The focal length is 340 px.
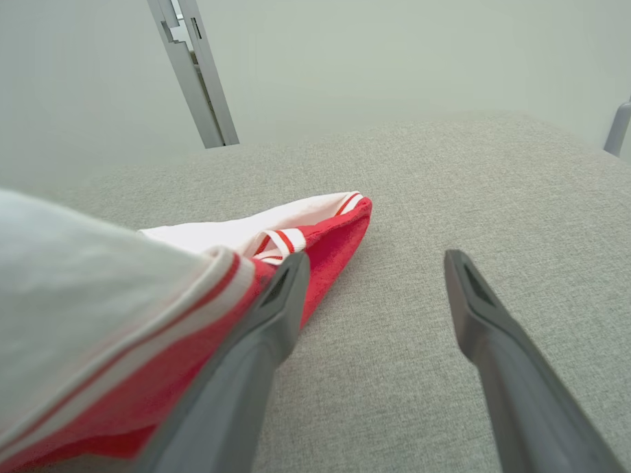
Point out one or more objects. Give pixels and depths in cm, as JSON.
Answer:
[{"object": "garment", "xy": [330, 236], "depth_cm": 22.2}]

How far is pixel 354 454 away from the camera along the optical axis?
6.24 inches

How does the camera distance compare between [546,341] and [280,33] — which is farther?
[280,33]

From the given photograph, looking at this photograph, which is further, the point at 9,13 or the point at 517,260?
the point at 9,13

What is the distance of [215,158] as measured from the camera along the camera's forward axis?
1.405 feet

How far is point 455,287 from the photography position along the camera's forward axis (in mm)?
89

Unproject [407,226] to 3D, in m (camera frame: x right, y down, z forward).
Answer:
(0.073, -0.008, 0.264)

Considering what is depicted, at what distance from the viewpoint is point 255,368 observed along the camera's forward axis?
7.4 centimetres

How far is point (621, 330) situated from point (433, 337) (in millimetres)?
111

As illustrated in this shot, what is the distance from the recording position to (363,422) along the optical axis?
0.167 meters

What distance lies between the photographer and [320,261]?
0.218 m

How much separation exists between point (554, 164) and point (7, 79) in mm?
932

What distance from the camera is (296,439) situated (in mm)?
168

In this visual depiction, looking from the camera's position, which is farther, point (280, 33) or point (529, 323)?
point (280, 33)

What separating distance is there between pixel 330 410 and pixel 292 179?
0.229m

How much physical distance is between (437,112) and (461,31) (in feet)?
0.552

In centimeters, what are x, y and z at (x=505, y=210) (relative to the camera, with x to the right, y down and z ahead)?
(15.9, -2.2, 26.5)

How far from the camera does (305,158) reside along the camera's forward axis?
38.9cm
